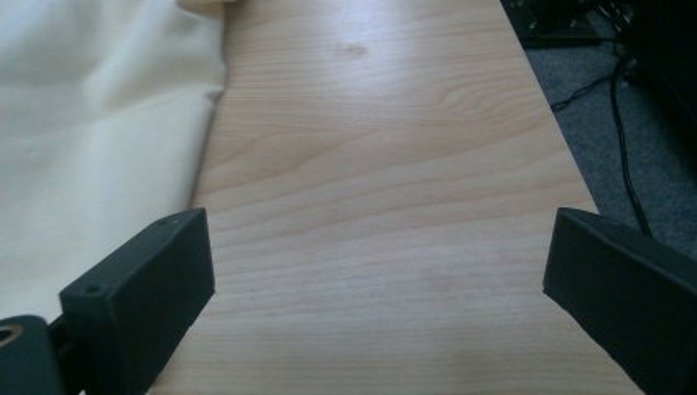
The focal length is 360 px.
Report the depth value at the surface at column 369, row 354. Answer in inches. 4.9 inches.
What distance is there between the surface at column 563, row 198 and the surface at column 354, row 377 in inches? 4.5 inches.
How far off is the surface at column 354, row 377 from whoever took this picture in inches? 4.7 inches.
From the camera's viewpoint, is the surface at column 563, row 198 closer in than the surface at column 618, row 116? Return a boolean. True
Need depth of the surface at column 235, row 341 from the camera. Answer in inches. 5.0 inches.
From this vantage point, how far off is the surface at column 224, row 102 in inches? 7.4 inches.
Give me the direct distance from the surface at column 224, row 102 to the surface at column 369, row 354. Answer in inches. 5.6 inches.
